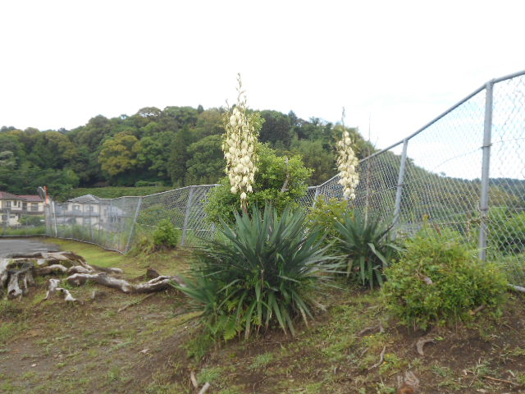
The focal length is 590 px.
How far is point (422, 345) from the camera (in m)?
3.357
